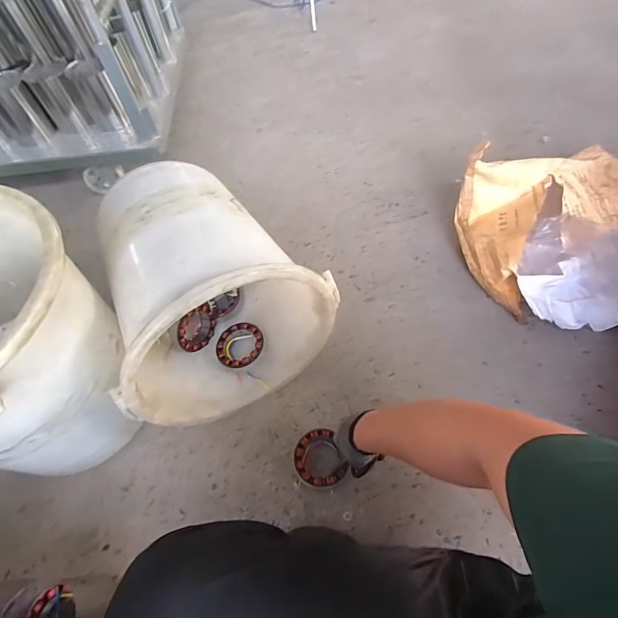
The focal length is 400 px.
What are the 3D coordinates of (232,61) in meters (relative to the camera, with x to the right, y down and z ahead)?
(-0.322, -1.050, 1.672)

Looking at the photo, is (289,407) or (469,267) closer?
(289,407)

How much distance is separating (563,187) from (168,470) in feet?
3.76

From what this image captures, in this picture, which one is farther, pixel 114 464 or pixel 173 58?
pixel 173 58

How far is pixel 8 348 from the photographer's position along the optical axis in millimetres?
515

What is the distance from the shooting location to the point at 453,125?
1415 mm

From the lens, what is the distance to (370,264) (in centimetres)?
112.6

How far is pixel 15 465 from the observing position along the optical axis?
2.324ft

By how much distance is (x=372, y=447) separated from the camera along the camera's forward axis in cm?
59.7

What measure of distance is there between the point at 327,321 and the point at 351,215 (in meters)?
0.48

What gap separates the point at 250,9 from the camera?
6.360 ft

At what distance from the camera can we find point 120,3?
1.03 meters

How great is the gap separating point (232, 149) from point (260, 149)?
0.321ft

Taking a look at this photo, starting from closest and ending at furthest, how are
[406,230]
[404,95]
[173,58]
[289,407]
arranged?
1. [289,407]
2. [406,230]
3. [173,58]
4. [404,95]

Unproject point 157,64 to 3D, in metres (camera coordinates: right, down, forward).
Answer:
(-0.517, -0.839, 1.365)

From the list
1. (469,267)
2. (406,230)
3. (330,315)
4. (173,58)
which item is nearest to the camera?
(330,315)

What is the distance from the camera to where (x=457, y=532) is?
30.30 inches

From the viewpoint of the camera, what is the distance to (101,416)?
0.77m

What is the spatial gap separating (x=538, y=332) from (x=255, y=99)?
126.3cm

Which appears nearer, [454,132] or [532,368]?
[532,368]

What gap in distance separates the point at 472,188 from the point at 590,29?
4.316 feet

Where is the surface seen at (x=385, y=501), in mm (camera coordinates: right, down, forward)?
(155, 384, 820)

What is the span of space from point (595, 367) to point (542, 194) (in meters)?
0.44
